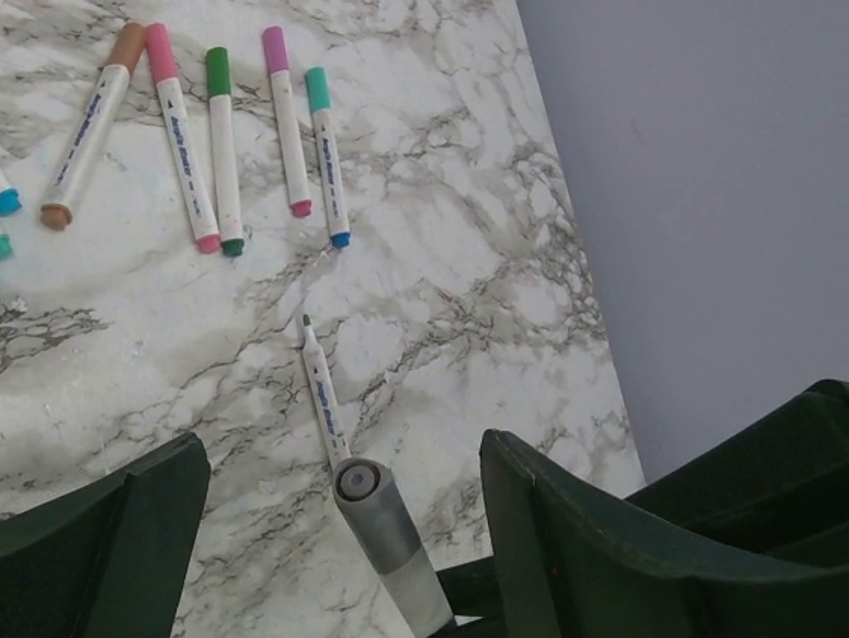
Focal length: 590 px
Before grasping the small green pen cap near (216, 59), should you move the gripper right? No.
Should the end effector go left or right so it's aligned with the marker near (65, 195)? left
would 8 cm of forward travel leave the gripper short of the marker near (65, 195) Yes.
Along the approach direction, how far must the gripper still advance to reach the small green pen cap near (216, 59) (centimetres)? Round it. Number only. 27
